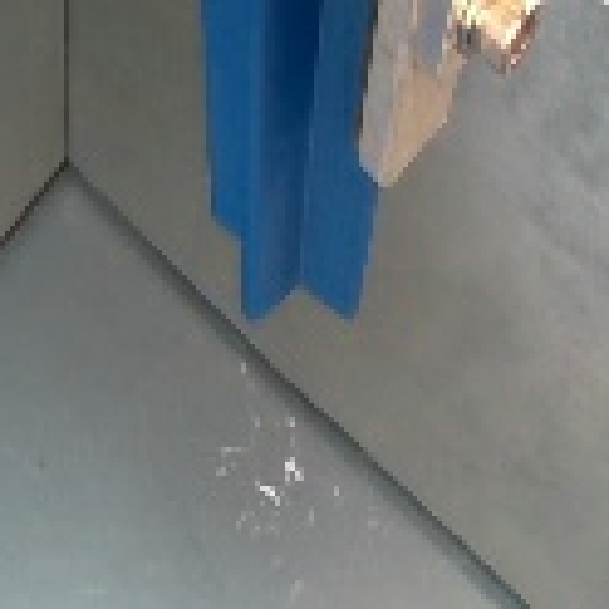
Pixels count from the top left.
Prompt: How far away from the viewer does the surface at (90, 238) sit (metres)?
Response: 0.423

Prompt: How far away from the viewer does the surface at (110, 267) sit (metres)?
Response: 0.419

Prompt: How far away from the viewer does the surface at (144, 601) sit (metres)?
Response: 0.369

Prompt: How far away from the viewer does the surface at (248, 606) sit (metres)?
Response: 0.378

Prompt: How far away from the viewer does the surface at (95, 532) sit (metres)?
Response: 0.375

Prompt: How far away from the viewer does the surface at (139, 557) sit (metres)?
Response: 0.375

